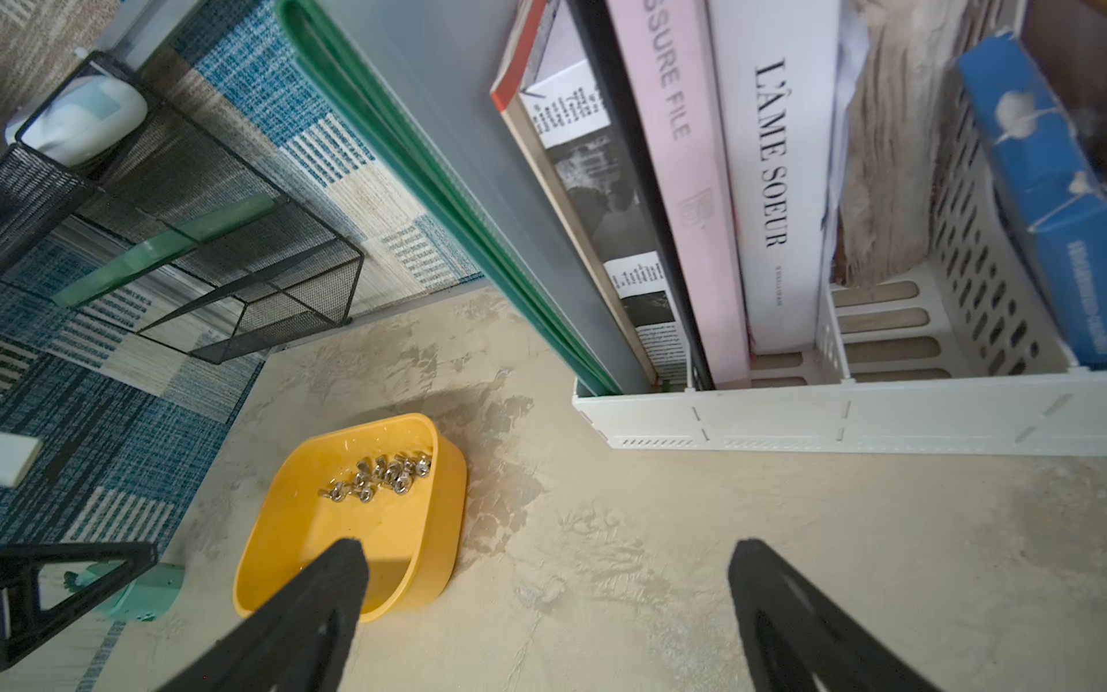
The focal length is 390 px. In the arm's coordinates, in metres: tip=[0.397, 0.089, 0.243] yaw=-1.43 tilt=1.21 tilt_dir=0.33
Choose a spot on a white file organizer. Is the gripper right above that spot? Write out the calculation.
White file organizer: pixel (839, 420)
Where the gripper would land: (705, 645)
Gap right in the picture ~ 0.110 m
Gap up in the picture ~ 0.095 m
Picture right, in the arm's axes = (cos(yaw), sin(yaw)) = (cos(-1.43), sin(-1.43)) = (0.140, -0.990)
Picture up, in the arm's axes = (-sin(yaw), cos(yaw)) = (0.990, 0.140)
Move = gap right * picture right + gap up * picture up = 0.110 * (0.140, -0.990) + 0.095 * (0.990, 0.140) = (0.109, -0.096) m
Goal = tip + move = (0.397, 0.089) + (0.109, -0.096) = (0.506, -0.007) m
Length of the move = sqrt(0.109**2 + (-0.096)**2) = 0.145 m
Lined up (within 0.02 m)? 0.145 >= 0.02, so no
